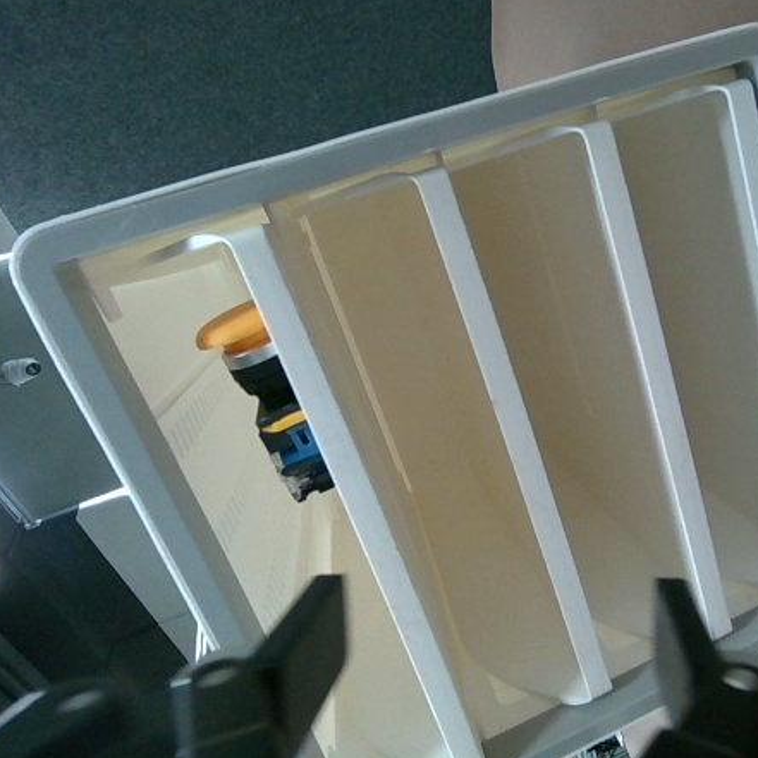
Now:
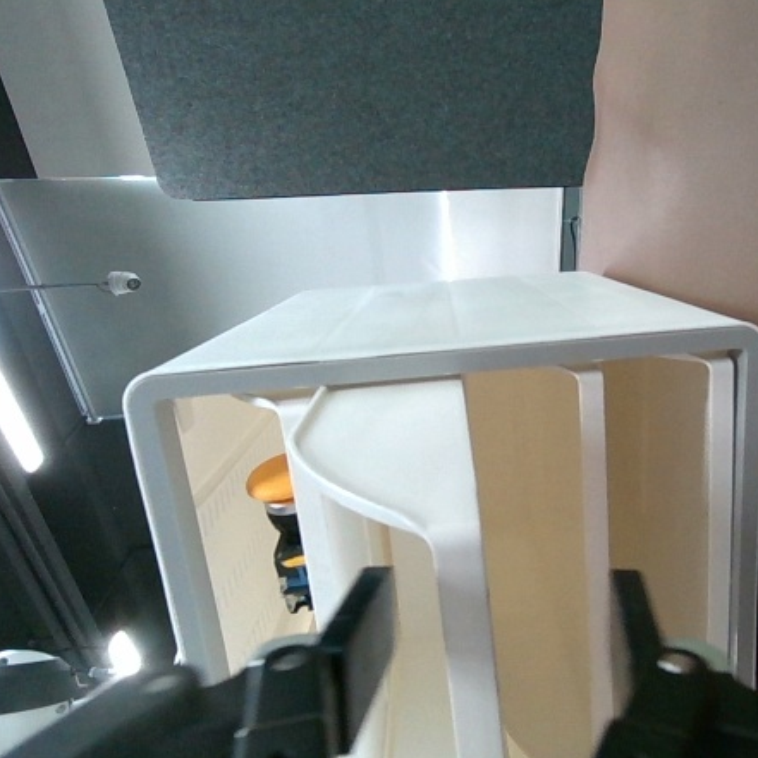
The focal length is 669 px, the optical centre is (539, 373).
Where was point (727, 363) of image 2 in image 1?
[745, 84]
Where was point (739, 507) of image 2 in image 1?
out of view
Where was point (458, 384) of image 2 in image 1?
[442, 159]
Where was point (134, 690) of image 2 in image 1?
on the gripper
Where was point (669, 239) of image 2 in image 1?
[615, 39]
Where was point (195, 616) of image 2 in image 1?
[190, 545]
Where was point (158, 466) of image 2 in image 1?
[86, 356]
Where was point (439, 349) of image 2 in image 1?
[408, 122]
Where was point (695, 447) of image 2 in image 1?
[721, 219]
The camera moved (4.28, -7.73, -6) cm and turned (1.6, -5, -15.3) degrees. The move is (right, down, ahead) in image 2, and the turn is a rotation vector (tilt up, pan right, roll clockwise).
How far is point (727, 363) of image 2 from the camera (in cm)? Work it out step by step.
Match in image 1: (745, 84)
Lens distortion: small
With the camera's turn undone = (745, 84) rotated by (-1.6, 5, 15.3) degrees = (877, 169)
Disparity in y = 169 - 363 = -194 px
Pixels from centre = 169 - 373 = -204 px
Depth = (focal length * move down - pixels from centre * move ahead) / disparity = (669 * (-7.73) - (-204) * (-6)) / (-194) = (-5171.37 - 1224) / (-194) = -6395.37 / (-194) = 33.0 cm
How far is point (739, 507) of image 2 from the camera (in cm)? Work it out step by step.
Match in image 1: out of view, so can't triangulate
Estimated depth ≈ 33.9 cm
